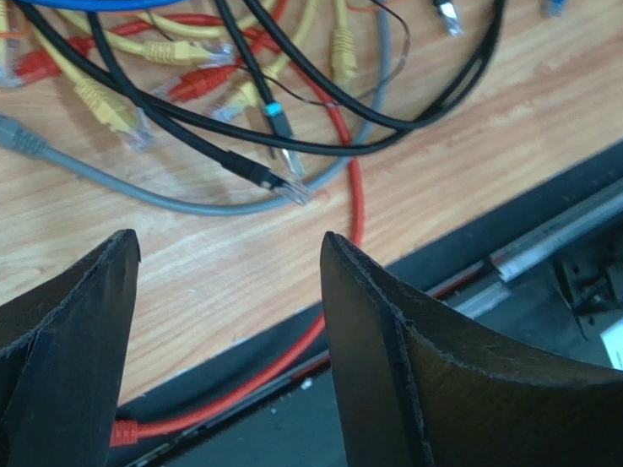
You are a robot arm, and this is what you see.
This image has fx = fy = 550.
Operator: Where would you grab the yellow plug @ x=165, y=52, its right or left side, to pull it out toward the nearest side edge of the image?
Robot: Left.
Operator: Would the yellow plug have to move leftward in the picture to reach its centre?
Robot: No.
